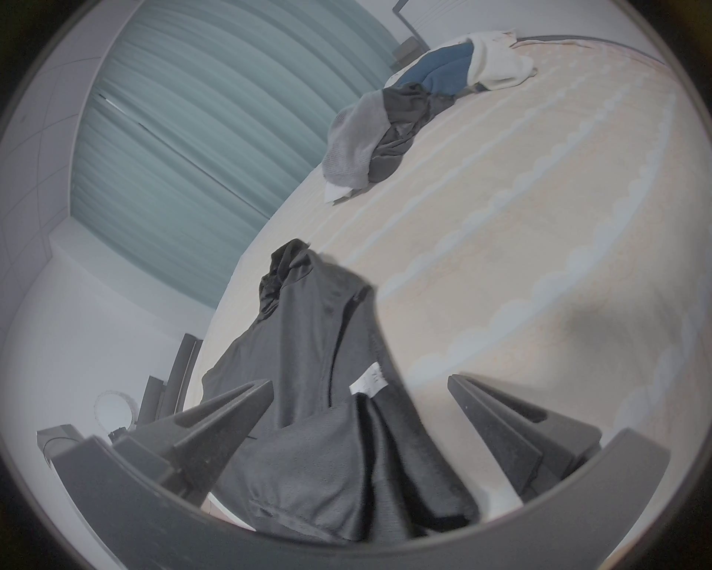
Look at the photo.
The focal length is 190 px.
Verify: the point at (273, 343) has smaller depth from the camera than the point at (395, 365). nope
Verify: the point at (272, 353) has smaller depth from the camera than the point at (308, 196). yep
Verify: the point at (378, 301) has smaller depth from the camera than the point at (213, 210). yep
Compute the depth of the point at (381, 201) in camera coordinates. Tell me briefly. Relative to the camera, the point at (381, 201) sits at a depth of 24.7 centimeters.
